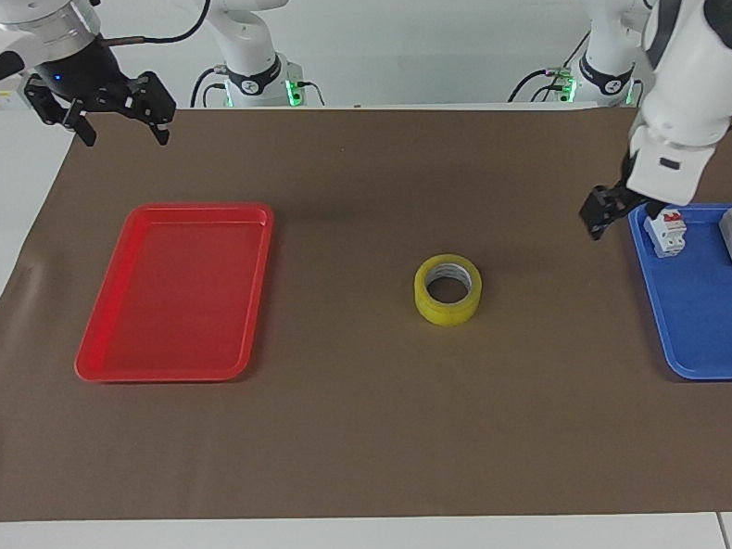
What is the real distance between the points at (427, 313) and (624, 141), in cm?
57.3
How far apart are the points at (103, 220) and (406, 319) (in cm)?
60.2
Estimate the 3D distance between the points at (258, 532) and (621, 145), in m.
0.947
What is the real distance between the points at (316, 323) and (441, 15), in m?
1.179
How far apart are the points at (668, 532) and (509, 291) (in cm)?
41.5
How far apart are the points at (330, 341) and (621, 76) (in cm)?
87.2
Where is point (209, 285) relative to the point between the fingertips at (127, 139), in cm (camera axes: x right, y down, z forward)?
0.1, 21.4, 26.1
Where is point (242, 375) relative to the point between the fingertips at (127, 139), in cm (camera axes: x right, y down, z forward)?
8.9, 34.4, 16.7
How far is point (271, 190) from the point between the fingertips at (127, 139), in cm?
39.8
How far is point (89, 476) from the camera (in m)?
0.803
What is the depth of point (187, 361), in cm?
90.1
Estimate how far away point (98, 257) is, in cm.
100.9
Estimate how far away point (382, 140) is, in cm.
119.4
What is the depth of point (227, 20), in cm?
116.3
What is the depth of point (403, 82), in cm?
200.0
